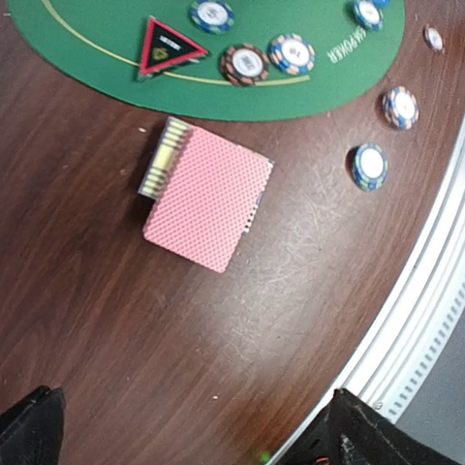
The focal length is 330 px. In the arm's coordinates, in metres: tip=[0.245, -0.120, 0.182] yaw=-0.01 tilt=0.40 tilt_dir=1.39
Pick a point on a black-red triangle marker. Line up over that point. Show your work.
Black-red triangle marker: at (167, 48)
Going straight down, the gripper lands at: (177, 298)
Offset right in the image ≈ -0.011 m
Offset up in the image ≈ 0.213 m
Image right, in the arm's axes = (cos(yaw), sin(yaw)) = (cos(-0.01), sin(-0.01)) = (1.000, -0.010)
Image up, in the arm's axes = (-sin(yaw), cos(yaw)) = (0.010, 1.000)
Move = offset right · image right + offset up · image up = -0.011 · (1.000, -0.010) + 0.213 · (0.010, 1.000) = (-0.009, 0.213) m
Goal = tip + move = (0.245, -0.120) + (-0.009, 0.213) = (0.236, 0.093) m
Length of the move = √((-0.009)² + 0.213²) = 0.213 m
Already lined up (within 0.02 m)? 0.213 ≥ 0.02, so no
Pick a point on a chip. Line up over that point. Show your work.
Chip: at (244, 63)
Going straight down, the gripper lands at: (177, 298)
Offset right in the image ≈ 0.056 m
Offset up in the image ≈ 0.204 m
Image right, in the arm's axes = (cos(yaw), sin(yaw)) = (cos(-0.01), sin(-0.01)) = (1.000, -0.010)
Image up, in the arm's axes = (-sin(yaw), cos(yaw)) = (0.010, 1.000)
Move = offset right · image right + offset up · image up = 0.056 · (1.000, -0.010) + 0.204 · (0.010, 1.000) = (0.058, 0.203) m
Goal = tip + move = (0.245, -0.120) + (0.058, 0.203) = (0.303, 0.083) m
Length of the move = √(0.058² + 0.203²) = 0.211 m
Already lined up (within 0.02 m)? 0.211 ≥ 0.02, so no
